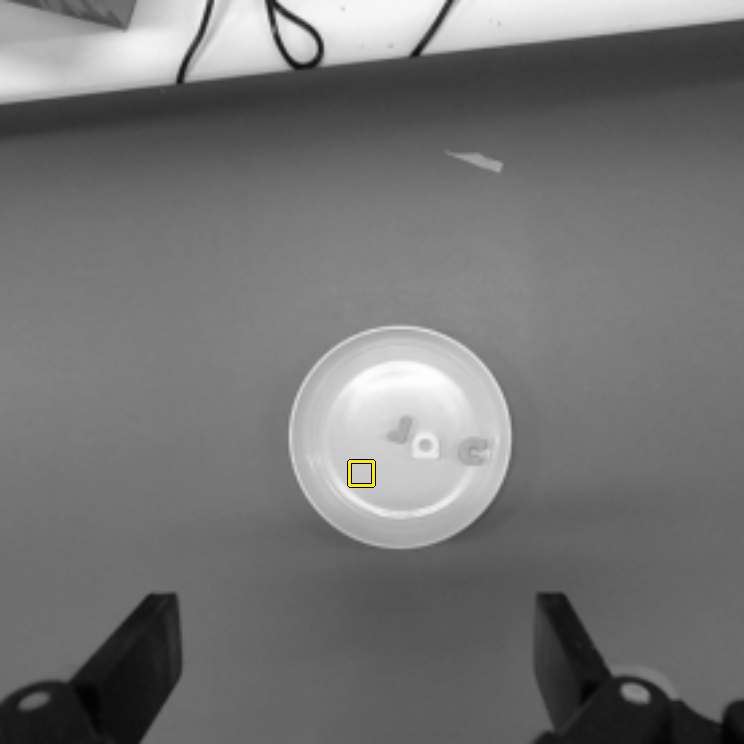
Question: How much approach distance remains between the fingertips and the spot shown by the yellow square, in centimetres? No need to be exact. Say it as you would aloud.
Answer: Thirty-eight centimetres.

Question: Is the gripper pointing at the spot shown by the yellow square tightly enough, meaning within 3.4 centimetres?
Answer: No.

